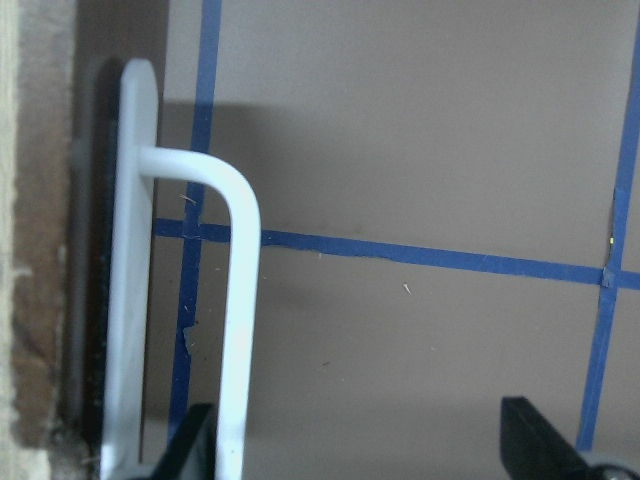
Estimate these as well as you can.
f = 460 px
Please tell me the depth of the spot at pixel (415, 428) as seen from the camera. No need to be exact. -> Depth: 271mm.
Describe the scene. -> A white curved handle on a white bar is at the left, beside a blurry wooden edge. Behind it is a plain grey-brown surface marked with lines of blue tape and a few small bits of debris. Dark gripper fingertips show at the bottom edge.
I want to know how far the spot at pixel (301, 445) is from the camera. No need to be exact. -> Looks like 271mm.
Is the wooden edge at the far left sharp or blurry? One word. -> Blurry
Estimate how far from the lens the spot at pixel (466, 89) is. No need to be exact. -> Maybe 257mm.
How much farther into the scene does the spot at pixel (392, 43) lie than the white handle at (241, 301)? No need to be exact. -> I'd say 99mm.
